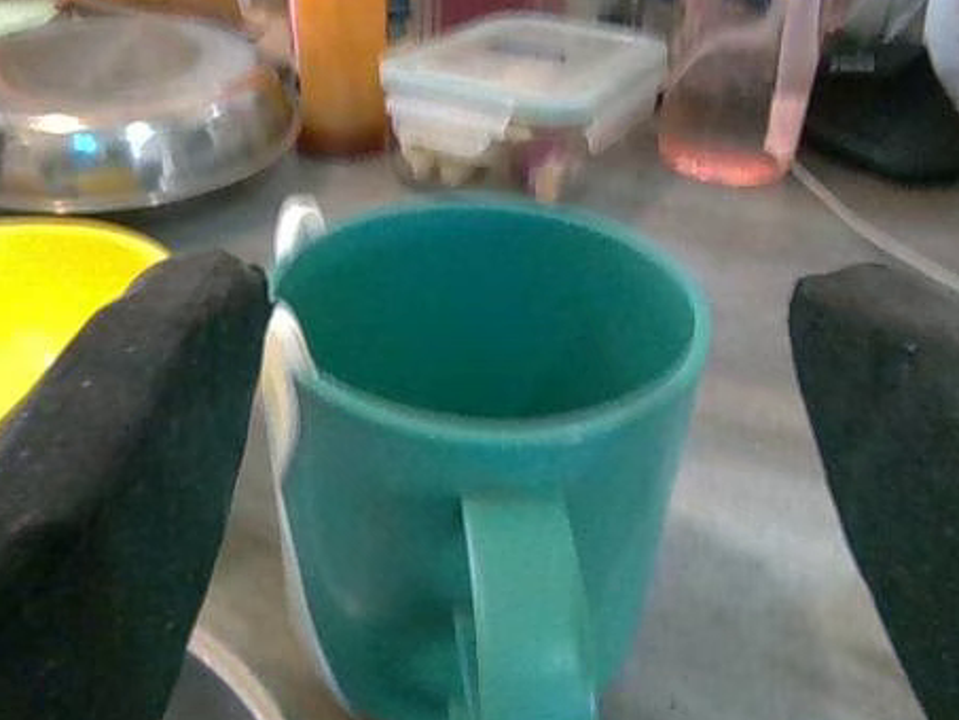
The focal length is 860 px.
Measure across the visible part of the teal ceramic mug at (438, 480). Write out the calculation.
Physical span ≈ 6.6 cm
Edges: (275, 464), (666, 504)
Span in the image = √((666 − 275)² + (504 − 464)²) = 393 px
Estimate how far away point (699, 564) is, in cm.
21.3
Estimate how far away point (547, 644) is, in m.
0.104
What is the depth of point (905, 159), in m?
0.445
